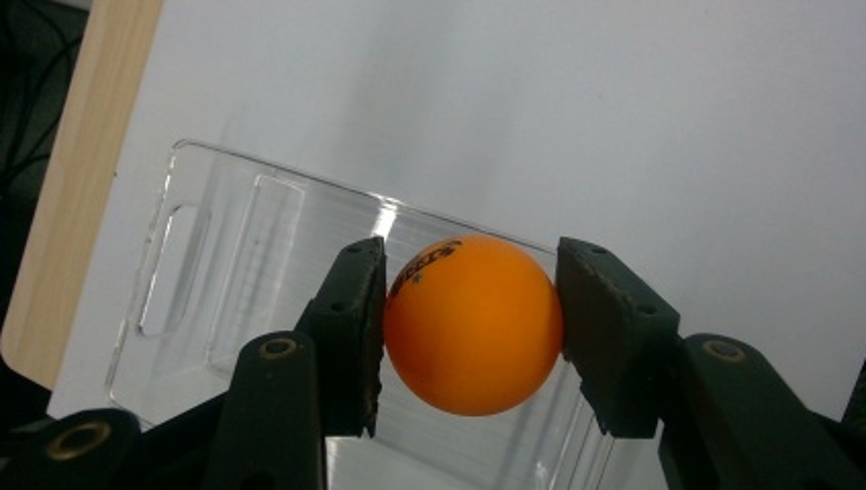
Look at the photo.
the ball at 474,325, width About 1.3 inches
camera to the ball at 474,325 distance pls About 3.0 inches
